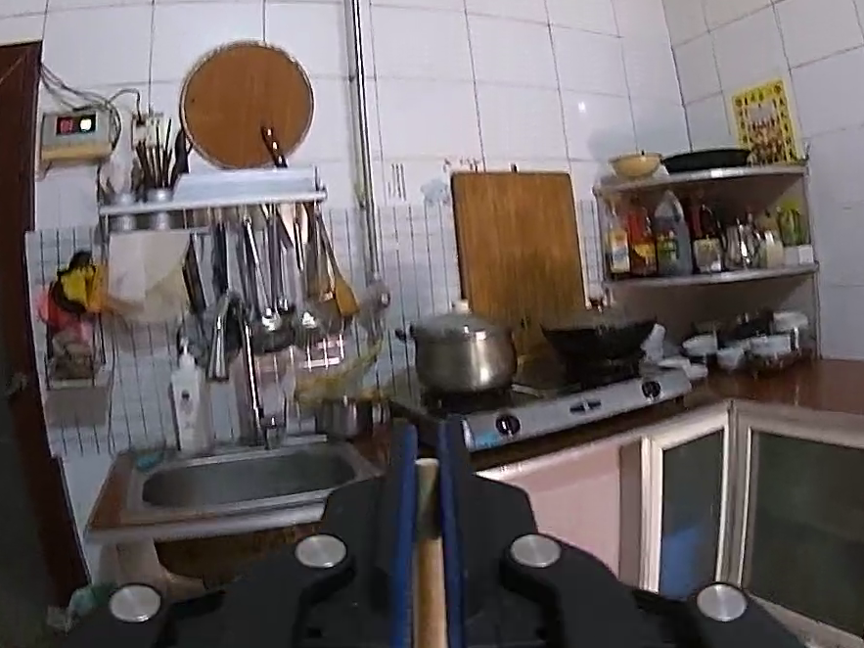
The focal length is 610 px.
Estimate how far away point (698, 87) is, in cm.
211.4
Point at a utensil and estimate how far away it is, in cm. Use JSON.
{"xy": [467, 351], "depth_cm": 134.9}
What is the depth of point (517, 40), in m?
1.921
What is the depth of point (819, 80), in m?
1.596
